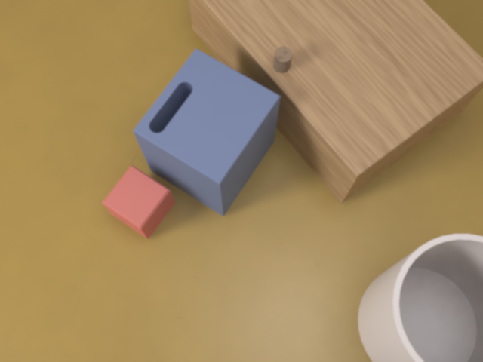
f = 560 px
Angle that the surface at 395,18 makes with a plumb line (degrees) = 90
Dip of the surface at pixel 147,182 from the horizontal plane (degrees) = 1
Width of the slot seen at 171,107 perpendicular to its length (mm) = 9
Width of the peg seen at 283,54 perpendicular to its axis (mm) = 11
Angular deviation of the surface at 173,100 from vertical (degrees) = 0
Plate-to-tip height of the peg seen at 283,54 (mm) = 13
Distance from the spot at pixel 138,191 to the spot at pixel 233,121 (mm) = 77
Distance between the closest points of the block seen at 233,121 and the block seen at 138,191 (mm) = 9
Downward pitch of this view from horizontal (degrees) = 71
